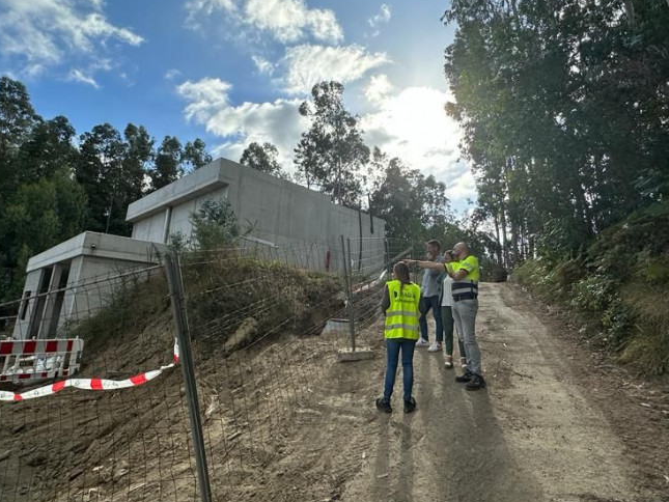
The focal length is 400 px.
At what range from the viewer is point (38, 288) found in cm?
1803

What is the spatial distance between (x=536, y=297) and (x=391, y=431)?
850 centimetres

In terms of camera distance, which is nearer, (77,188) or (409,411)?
(409,411)

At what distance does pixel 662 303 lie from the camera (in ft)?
17.9

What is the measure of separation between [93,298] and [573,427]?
12.6 metres

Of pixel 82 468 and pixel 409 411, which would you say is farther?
pixel 82 468

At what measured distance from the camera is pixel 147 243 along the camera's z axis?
15890 millimetres

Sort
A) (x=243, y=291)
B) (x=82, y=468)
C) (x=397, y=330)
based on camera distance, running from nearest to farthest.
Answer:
(x=397, y=330) → (x=82, y=468) → (x=243, y=291)

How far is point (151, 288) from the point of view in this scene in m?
11.2

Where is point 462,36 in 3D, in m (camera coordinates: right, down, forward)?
(6.19, -10.43, 18.41)

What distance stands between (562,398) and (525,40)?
29.8ft

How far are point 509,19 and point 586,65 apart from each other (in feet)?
10.1

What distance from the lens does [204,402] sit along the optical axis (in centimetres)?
568

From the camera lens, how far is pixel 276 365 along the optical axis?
6560 millimetres

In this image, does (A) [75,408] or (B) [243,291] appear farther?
(B) [243,291]

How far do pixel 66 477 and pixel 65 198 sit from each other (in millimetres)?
35547

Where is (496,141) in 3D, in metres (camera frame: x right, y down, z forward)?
(4.41, -3.01, 10.56)

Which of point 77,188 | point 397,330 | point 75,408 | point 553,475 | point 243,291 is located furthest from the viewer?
point 77,188

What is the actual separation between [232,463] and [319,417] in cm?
108

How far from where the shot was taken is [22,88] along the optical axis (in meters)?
43.8

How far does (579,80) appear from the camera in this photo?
9.51 metres

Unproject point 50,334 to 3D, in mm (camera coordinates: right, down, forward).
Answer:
(-9034, 2587, 13047)

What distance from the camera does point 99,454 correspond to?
5.37 m
